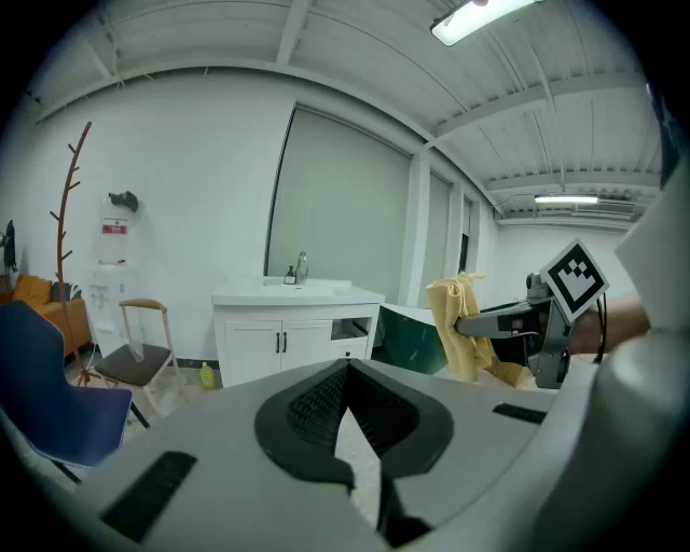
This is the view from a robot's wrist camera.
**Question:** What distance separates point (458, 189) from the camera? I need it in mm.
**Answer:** Approx. 2254mm.

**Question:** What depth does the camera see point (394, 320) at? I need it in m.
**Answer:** Approx. 1.293m.

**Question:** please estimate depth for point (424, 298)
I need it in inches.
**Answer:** Approx. 87.8in.

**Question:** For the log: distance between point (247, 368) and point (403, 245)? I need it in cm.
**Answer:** Approx. 198.9cm.

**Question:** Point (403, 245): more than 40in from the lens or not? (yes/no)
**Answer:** Yes.

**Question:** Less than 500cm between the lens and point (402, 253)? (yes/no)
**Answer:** Yes.

